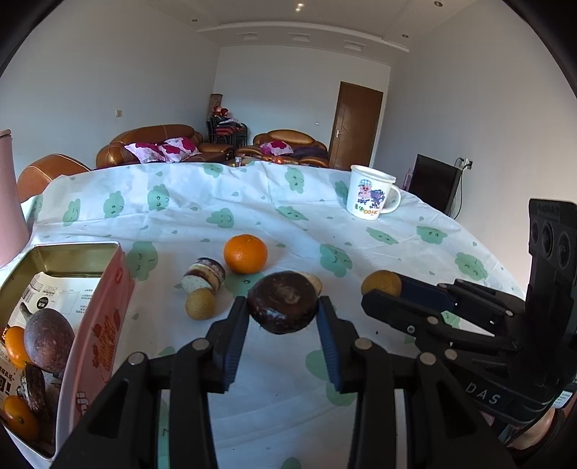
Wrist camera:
If the orange located at (245,253) is struck on the side facing away from the cartoon mug, which way does it get knocked from the camera's view, right or left?
A) left B) right

B

If the robot finishes with the layered cake roll and moves on to the cartoon mug, is its sideways motion in the image to the left or right?
A) right B) left

A

Comparing the orange located at (245,253) with the cartoon mug, is it an error to call the orange located at (245,253) the larger one?
A) no B) yes

B

Suppose the robot's fingers can barely span the orange located at (245,253). Would they span the cartoon mug?
A) yes B) no

B

If rows were numbered upward starting from the bottom edge, which of the small yellow fruit located at (200,308) or the cartoon mug would be in a lower-numbered row?
A) the cartoon mug B) the small yellow fruit

B

With only the camera's flash as light, would the cartoon mug receive more flash light than the layered cake roll?
A) yes B) no

B

